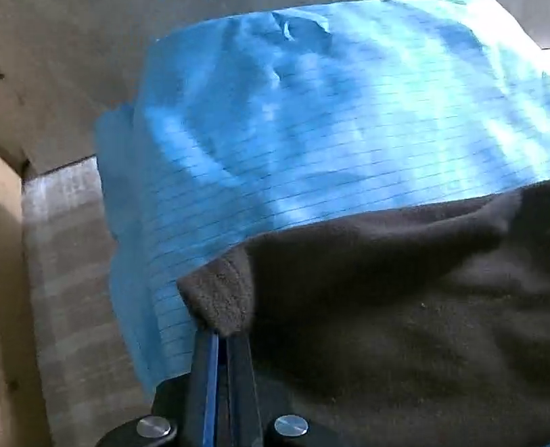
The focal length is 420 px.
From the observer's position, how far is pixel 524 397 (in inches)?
4.32

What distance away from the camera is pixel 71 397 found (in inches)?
7.52

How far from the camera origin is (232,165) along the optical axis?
15.3 cm

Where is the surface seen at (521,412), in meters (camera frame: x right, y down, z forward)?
(0.082, 0.060, 0.107)

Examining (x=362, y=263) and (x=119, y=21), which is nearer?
(x=362, y=263)

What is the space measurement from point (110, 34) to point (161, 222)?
5.41 inches

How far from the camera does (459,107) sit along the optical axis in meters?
0.172

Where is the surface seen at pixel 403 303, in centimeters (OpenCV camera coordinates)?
(4.0, 2.5, 12.4)

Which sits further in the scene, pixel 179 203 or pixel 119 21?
pixel 119 21

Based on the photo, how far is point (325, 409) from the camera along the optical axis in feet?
0.363

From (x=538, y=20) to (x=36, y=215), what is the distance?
0.479m

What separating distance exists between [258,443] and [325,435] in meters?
0.013

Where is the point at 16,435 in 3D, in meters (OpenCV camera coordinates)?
(-0.125, 0.107, 0.158)

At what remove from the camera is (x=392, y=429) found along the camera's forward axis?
0.106m

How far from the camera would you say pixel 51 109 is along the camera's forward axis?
0.230 m

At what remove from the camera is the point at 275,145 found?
156mm

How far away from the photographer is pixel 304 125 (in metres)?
0.160

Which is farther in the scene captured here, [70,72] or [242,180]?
[70,72]

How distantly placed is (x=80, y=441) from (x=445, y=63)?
0.881ft

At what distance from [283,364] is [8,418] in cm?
14.9

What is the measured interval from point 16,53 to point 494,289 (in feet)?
0.862
